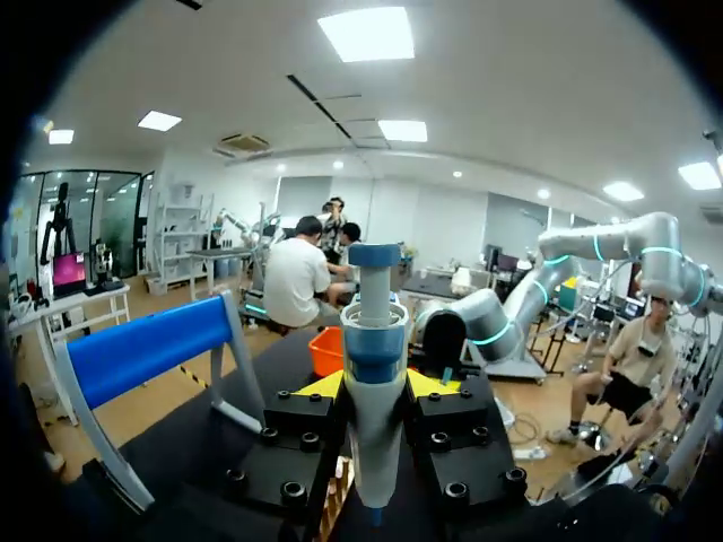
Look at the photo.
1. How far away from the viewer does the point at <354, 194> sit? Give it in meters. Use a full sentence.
Seen from the camera, the point at <354, 194> lies at a depth of 5.268m.
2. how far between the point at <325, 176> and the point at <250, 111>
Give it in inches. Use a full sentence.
The 3D distance between the point at <325, 176> and the point at <250, 111> comes to 128.0in.
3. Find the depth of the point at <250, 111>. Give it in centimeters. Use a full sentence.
Looking through the camera, the point at <250, 111> is about 214.9cm away.
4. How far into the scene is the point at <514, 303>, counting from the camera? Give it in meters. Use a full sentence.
The point at <514, 303> lies at roughly 0.541m from the camera.
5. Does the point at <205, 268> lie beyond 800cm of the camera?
nope
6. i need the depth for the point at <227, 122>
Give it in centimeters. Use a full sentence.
The point at <227, 122> is at a depth of 235.3cm.
